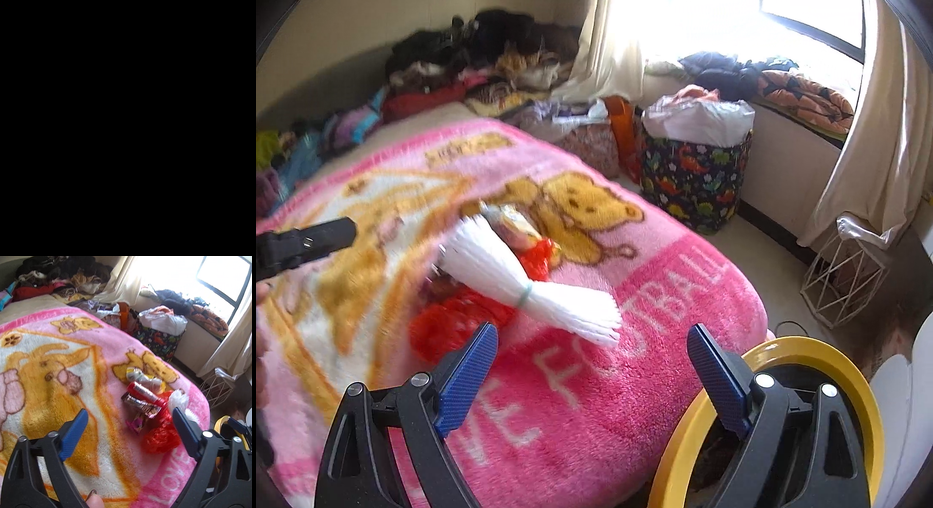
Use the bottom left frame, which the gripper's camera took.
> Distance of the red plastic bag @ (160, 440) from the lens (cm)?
Measured from the camera, the red plastic bag @ (160, 440) is 16.9 centimeters away.
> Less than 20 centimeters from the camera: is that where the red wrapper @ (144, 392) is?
No.
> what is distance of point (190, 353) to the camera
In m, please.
From the lens, point (190, 353) is about 1.334 meters away.
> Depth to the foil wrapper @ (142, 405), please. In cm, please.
From the lens, the foil wrapper @ (142, 405) is about 21.2 centimeters away.
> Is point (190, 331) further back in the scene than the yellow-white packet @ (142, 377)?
Yes.
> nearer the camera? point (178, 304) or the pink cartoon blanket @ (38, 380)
Of point (178, 304) and the pink cartoon blanket @ (38, 380), the lower depth value goes to the pink cartoon blanket @ (38, 380).
